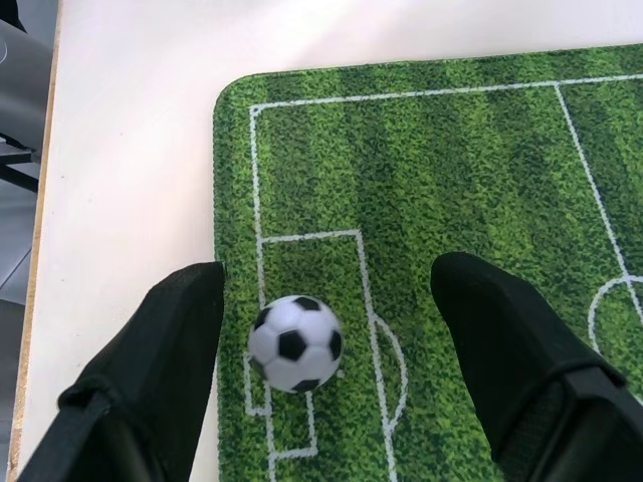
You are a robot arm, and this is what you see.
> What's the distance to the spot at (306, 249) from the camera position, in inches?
Approximately 4.7 inches.
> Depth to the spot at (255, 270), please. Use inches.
Depth: 4.7 inches.
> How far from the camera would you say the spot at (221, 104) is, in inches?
The spot at (221, 104) sits about 5.5 inches away.
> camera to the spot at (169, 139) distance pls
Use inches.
Maybe 5.5 inches.
